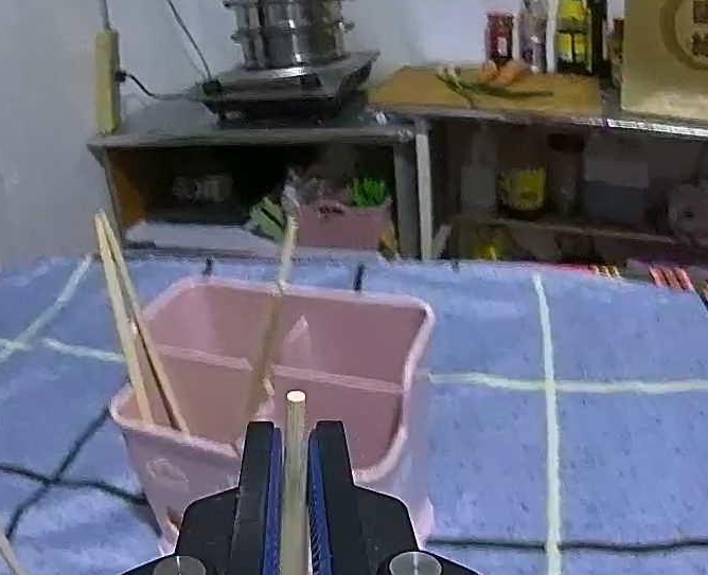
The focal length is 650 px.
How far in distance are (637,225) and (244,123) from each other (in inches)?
36.37

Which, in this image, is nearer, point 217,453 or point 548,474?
point 217,453

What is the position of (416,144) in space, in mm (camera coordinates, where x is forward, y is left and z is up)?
(1199, -118, 266)

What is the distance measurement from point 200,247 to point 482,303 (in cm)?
101.6

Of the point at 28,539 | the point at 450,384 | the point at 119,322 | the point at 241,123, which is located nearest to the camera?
the point at 119,322

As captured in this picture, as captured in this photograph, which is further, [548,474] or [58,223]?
[58,223]

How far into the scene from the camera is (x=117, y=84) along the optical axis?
136.9 centimetres

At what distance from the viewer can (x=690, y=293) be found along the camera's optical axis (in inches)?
21.80

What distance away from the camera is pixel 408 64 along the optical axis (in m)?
1.58

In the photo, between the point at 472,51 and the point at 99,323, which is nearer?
the point at 99,323

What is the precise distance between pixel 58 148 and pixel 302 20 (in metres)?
0.60

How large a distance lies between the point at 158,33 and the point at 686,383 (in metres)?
1.51

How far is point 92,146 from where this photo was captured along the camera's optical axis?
4.518 feet

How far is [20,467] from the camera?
41.7cm

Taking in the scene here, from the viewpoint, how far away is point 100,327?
582mm

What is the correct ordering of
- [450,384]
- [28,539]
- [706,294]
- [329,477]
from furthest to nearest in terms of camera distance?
[706,294], [450,384], [28,539], [329,477]

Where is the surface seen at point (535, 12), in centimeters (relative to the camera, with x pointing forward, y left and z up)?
(139.6, -43.8, 63.9)

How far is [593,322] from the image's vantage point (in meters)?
0.53

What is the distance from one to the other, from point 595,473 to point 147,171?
136.8 centimetres

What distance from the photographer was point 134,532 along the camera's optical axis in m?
0.37

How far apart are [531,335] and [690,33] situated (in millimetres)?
764

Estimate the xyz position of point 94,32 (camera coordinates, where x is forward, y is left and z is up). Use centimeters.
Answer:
(131.9, 57.9, 58.4)

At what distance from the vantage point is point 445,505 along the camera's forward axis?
37.7 centimetres
